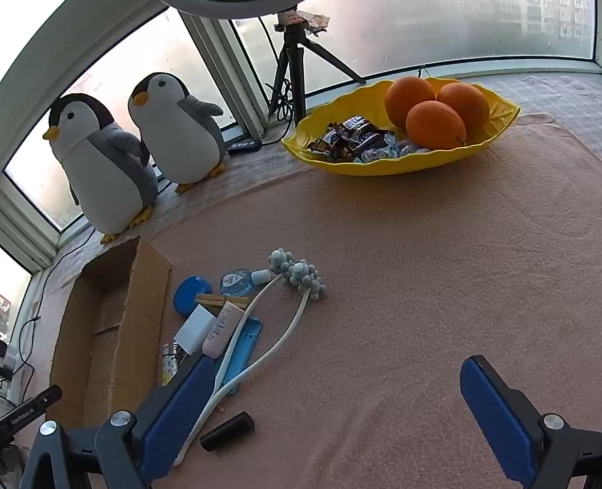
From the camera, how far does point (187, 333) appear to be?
0.274 metres

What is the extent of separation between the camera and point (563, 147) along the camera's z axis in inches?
10.85

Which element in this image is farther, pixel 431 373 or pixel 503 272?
pixel 503 272

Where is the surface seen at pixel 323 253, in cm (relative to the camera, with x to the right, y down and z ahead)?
(2.3, 0.9, 30.3)

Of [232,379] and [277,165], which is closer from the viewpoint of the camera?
[232,379]

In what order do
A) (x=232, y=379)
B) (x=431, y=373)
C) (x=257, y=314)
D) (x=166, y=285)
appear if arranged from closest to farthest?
(x=431, y=373) < (x=232, y=379) < (x=257, y=314) < (x=166, y=285)

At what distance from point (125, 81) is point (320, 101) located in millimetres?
380

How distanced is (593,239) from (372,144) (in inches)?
11.24

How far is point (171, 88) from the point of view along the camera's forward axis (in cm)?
39.2

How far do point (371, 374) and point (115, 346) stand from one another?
330mm

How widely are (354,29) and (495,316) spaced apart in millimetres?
505

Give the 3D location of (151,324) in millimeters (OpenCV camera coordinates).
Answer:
(-173, 86, 305)

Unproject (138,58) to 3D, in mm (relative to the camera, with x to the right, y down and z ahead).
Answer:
(-304, -341, 412)

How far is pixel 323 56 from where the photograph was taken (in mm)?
413

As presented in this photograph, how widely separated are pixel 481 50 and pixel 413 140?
38.9 cm

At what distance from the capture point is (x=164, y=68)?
1.445 feet

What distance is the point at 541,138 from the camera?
0.298 m

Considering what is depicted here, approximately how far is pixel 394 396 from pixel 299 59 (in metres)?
0.431

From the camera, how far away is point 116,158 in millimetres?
448

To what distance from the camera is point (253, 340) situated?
266 millimetres

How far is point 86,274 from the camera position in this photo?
0.381m

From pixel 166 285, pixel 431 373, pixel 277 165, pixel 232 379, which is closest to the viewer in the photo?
pixel 431 373

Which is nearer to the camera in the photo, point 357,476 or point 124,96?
point 357,476
